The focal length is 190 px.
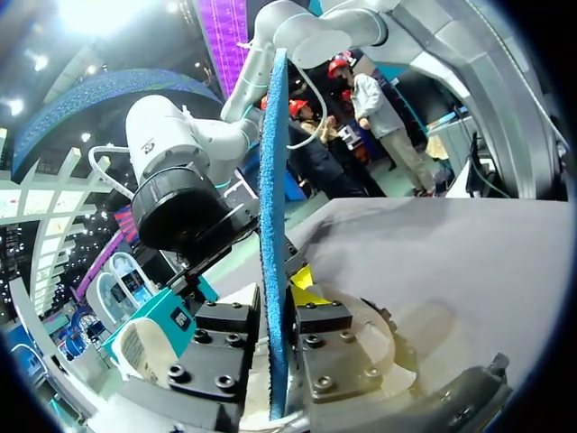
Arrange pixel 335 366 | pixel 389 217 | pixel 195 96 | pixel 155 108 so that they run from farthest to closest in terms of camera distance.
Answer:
pixel 195 96, pixel 389 217, pixel 155 108, pixel 335 366

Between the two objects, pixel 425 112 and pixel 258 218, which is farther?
pixel 425 112

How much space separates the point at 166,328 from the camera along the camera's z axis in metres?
0.32

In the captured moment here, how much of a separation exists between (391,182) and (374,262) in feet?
9.94

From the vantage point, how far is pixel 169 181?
11.2cm

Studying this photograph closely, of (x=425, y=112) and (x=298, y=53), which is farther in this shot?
(x=425, y=112)

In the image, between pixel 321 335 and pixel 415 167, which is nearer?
pixel 321 335

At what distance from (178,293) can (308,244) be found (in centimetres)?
44.3

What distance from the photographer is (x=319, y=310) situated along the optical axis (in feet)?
0.26

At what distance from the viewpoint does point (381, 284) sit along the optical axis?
0.22 meters

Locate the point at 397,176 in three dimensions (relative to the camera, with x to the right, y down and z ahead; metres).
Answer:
(1.974, -0.680, 2.804)

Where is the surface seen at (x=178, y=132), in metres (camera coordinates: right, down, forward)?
(-0.123, -0.100, 0.188)

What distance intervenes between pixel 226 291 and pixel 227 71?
5701 mm

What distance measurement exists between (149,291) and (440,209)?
5687 millimetres

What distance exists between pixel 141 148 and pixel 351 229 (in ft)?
1.50

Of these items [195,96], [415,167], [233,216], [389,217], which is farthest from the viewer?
[195,96]

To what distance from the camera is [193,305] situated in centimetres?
15.9

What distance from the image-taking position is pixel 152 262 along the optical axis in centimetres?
416.7

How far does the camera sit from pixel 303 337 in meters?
0.07

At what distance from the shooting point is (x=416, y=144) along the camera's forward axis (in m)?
3.34

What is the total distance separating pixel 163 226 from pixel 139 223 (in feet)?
0.06

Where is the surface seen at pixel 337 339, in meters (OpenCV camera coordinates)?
(0.023, 0.050, 0.063)

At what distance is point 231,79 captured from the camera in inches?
176.50
